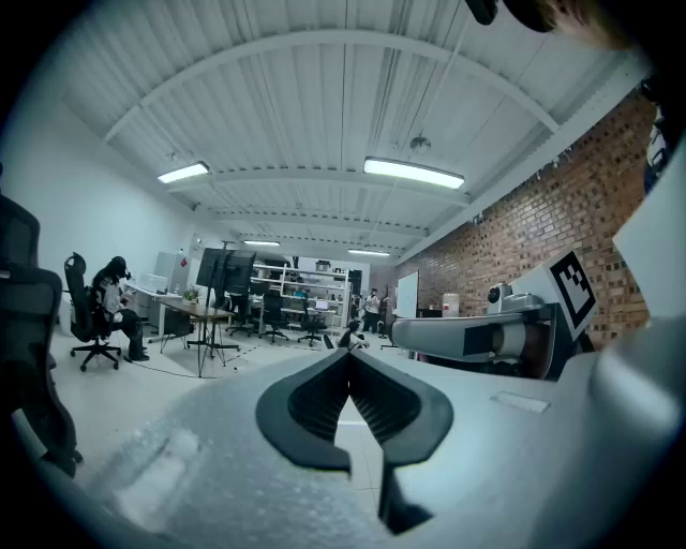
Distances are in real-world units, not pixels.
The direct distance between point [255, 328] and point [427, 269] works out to 13.8ft.
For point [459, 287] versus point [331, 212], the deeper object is point [331, 212].
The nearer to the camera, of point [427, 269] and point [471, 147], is point [471, 147].
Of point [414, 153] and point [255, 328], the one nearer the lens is point [414, 153].
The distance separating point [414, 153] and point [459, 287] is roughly 6.7ft.
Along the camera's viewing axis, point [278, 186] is 8.3ft out.
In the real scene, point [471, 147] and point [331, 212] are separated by 8.8ft, point to point.
